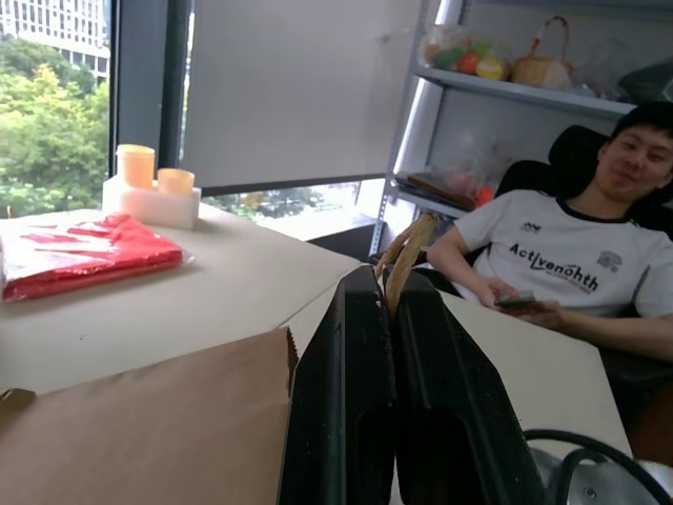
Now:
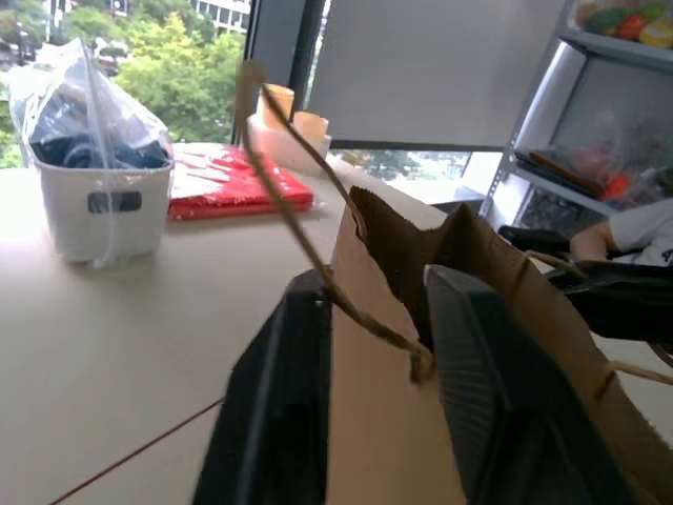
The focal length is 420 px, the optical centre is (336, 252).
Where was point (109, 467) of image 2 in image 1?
out of view
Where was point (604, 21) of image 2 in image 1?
[447, 59]
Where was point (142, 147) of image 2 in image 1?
out of view
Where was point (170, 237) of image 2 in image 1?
[15, 320]
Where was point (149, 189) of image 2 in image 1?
out of view
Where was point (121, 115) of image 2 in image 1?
out of view
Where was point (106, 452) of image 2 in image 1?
out of view
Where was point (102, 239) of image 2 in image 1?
out of view
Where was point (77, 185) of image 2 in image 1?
out of view
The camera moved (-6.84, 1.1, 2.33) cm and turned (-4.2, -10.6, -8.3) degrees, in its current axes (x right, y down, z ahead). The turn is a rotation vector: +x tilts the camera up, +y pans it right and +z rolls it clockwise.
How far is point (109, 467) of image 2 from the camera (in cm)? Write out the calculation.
In image 1: out of view, so can't triangulate
Estimated depth ≈ 22.7 cm
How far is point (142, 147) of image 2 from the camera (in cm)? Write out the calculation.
In image 1: out of view, so can't triangulate
Estimated depth ≈ 38.7 cm
